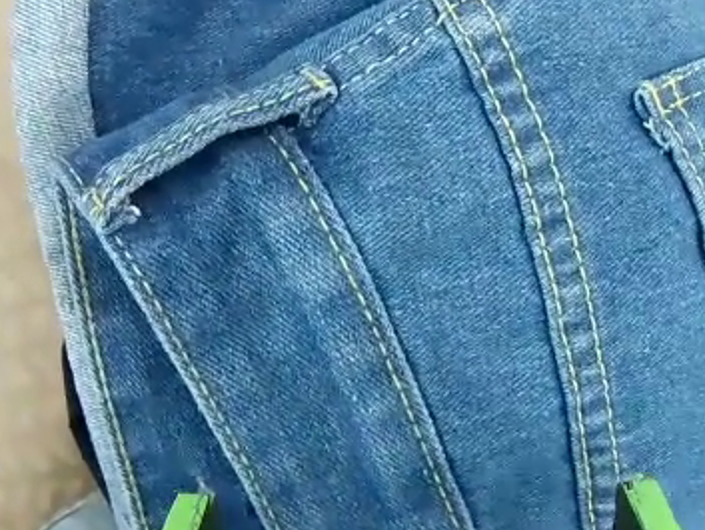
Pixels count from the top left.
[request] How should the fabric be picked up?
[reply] Pinch a raised fold or thick seam and lift gently so it doesn't slip.
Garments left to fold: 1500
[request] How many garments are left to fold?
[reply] 1500 garments.
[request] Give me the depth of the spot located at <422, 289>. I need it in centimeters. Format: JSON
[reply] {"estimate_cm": 15.0}
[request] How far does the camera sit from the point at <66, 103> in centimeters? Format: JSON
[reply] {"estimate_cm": 15.5}
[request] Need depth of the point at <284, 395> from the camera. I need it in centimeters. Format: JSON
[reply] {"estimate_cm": 15.0}
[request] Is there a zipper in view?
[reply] No, none is visible.
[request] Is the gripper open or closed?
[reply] It's open.
